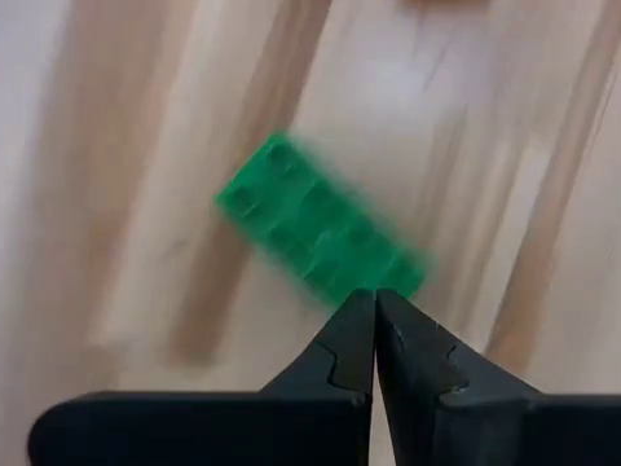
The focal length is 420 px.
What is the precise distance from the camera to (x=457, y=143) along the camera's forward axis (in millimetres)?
140

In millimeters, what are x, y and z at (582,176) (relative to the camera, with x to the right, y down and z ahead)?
(93, -19, 137)

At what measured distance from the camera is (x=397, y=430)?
0.08m

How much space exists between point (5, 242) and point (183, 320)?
2.66 inches

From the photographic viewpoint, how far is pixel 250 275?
0.15 metres

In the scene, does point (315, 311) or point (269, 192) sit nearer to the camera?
point (269, 192)

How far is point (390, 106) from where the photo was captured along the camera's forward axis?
0.14 m

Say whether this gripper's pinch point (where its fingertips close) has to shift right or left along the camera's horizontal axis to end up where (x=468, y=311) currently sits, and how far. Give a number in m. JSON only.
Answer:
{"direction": "right", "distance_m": 0.037}

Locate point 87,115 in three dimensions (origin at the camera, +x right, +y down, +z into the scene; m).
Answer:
(-0.076, -0.040, 0.149)

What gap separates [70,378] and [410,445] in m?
0.13

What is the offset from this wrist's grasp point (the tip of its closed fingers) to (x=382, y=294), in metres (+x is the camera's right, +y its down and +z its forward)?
(0.000, -0.005, -0.010)

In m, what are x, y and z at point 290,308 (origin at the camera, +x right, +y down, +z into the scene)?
(-0.007, 0.026, 0.145)

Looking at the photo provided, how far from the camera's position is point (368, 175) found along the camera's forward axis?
14.2 centimetres

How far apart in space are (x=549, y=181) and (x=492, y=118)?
29 millimetres

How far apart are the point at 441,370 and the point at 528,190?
100mm

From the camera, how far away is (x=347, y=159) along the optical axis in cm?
14.3

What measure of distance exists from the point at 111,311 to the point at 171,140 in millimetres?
63

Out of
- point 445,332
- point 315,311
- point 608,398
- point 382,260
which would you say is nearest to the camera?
point 608,398

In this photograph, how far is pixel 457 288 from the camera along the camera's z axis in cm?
14.1

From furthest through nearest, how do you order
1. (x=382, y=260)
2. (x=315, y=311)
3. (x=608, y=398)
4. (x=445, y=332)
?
(x=315, y=311), (x=382, y=260), (x=445, y=332), (x=608, y=398)

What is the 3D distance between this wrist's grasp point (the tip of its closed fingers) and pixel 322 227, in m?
0.03

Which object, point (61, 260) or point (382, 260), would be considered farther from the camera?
point (61, 260)

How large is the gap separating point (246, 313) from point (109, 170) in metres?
0.07

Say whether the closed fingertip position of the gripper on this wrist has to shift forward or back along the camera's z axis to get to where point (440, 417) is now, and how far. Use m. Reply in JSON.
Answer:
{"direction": "back", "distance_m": 0.051}

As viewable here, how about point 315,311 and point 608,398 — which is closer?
point 608,398

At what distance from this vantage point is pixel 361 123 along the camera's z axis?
14.2 centimetres

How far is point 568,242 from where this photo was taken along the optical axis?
0.14 metres
